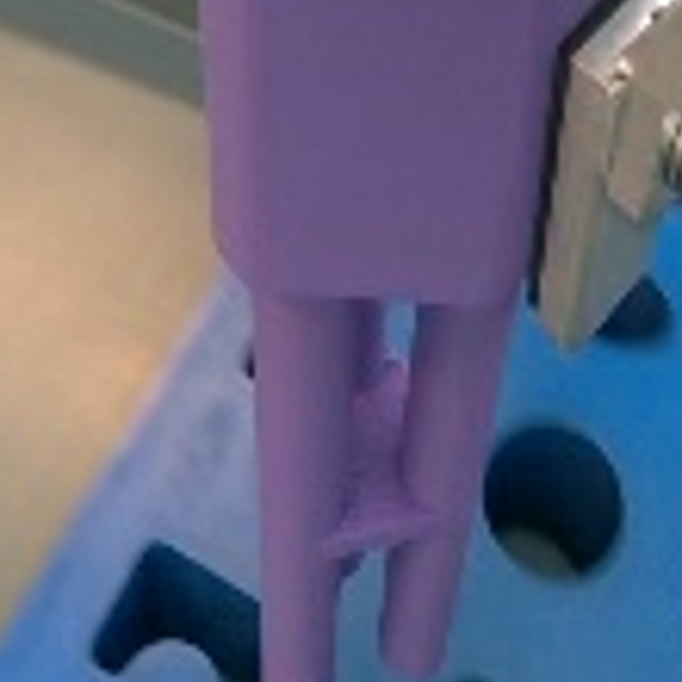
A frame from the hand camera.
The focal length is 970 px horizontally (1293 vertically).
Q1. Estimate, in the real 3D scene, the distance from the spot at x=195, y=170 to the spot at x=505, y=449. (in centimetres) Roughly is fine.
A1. 18 centimetres

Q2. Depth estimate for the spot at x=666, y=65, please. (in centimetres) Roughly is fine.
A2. 10 centimetres

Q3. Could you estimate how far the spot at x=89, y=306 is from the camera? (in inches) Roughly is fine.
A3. 15 inches

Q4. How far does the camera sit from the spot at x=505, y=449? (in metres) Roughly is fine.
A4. 0.30 metres

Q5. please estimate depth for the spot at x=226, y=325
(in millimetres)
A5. 314 millimetres

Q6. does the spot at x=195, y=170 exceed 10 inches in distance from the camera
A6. yep

